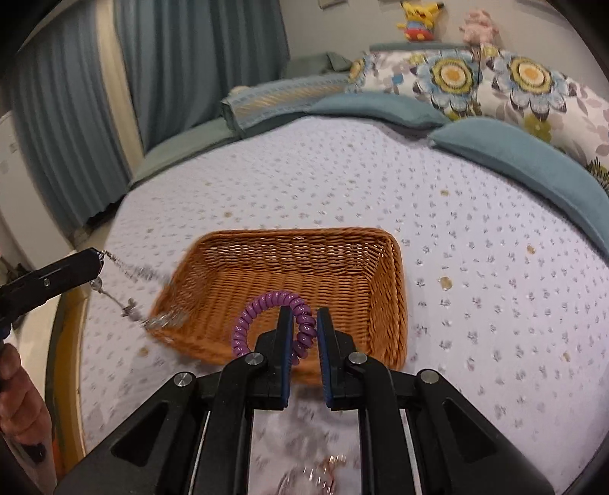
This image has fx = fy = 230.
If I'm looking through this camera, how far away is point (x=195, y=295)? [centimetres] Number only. 30.6
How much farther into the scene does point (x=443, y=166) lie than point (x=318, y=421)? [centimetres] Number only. 30.4
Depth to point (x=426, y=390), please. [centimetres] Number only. 5.9
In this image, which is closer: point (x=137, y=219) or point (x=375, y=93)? point (x=137, y=219)
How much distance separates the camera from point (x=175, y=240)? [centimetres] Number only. 45.2
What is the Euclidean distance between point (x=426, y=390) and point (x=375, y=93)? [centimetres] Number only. 101.5
